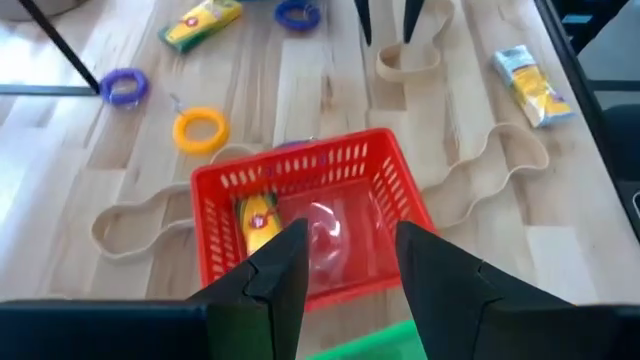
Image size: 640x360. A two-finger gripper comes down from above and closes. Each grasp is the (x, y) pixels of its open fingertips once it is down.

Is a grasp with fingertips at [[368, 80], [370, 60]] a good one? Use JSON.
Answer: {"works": false, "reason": "slips"}

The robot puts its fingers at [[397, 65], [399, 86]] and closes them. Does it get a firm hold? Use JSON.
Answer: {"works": true}

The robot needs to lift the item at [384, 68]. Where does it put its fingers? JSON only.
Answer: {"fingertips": [[397, 85], [400, 64]]}

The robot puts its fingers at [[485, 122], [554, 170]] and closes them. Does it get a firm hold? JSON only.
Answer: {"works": true}

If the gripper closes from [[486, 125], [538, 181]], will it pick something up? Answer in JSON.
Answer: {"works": true}

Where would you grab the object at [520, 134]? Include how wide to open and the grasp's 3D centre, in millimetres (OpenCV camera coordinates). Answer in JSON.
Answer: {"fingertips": [[465, 143], [515, 197]], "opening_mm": 65, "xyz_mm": [153, -12, 296]}

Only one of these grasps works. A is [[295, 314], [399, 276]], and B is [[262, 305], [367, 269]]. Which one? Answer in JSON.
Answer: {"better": "A", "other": "slips"}

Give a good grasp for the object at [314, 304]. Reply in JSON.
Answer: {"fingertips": [[344, 279], [356, 319]]}

